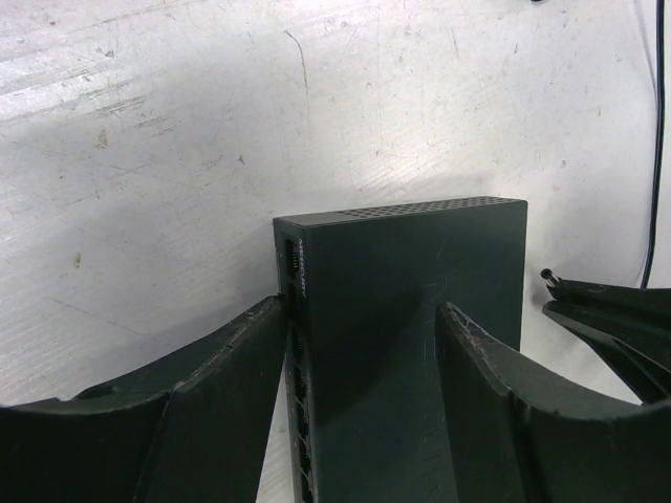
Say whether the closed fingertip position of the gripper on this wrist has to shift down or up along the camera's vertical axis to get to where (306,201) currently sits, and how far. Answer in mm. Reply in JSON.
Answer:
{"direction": "up", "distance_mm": 36}

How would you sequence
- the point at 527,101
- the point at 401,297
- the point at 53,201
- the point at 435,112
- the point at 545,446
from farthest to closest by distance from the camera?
the point at 527,101, the point at 435,112, the point at 401,297, the point at 53,201, the point at 545,446

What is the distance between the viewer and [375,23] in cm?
16.1

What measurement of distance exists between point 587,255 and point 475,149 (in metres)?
0.11

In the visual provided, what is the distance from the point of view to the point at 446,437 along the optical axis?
0.569ft

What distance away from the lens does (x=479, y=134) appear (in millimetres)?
192

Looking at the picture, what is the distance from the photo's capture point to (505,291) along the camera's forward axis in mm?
175

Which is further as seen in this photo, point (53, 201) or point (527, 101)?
point (527, 101)

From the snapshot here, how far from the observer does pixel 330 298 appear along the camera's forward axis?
5.48 inches

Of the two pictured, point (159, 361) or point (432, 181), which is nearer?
point (159, 361)

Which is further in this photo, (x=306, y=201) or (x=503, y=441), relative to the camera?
(x=306, y=201)

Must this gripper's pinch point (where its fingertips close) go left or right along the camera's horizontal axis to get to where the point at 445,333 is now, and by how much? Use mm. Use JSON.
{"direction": "right", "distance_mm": 22}

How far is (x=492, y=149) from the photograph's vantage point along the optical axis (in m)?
0.20

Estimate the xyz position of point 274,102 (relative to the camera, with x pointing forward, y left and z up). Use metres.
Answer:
(0.149, 0.019, 0.048)

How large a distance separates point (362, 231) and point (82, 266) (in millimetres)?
80

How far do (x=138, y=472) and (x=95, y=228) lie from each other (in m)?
0.09

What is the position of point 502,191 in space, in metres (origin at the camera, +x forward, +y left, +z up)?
(0.205, -0.078, 0.028)

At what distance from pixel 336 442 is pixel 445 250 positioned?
0.07 meters

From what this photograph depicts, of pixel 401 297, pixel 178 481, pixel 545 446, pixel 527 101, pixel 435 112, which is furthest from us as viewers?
pixel 527 101

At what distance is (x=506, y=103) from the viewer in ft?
0.65

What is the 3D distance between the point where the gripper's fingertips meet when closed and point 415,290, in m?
0.02

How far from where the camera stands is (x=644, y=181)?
0.26 meters

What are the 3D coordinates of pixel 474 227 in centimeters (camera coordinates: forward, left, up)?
(16.1, -5.1, 0.9)

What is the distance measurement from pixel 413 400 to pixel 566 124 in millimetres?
158

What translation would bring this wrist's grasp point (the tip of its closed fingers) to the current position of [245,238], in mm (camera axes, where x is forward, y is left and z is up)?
(3, 37, 23)

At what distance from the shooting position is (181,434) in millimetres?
74

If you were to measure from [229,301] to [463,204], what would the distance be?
9.0cm
